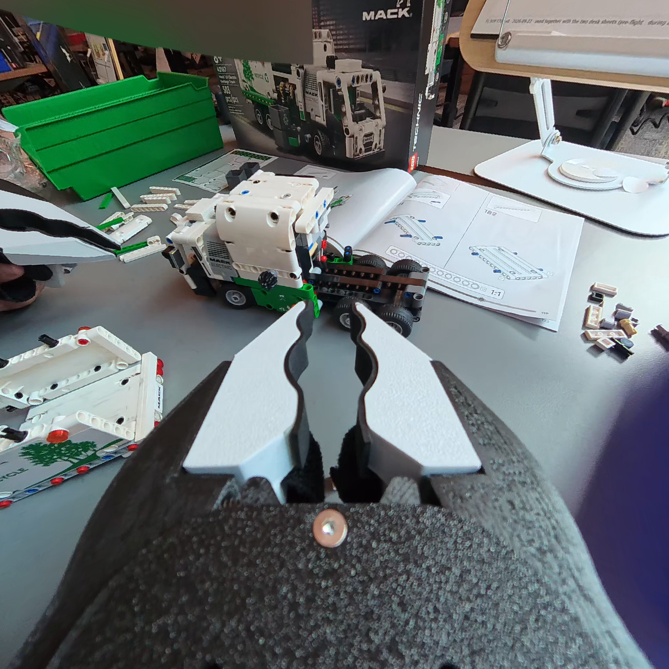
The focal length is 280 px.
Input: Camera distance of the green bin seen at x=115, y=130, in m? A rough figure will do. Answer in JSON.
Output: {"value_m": 0.43}
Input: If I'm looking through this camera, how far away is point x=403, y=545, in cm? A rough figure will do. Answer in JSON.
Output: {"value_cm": 5}
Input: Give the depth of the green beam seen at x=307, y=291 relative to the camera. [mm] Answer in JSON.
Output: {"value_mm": 210}
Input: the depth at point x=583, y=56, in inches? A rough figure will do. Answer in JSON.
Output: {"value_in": 9}
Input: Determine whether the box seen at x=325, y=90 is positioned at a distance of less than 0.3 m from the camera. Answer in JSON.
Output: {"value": false}
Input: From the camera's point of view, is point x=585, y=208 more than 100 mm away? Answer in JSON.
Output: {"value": true}
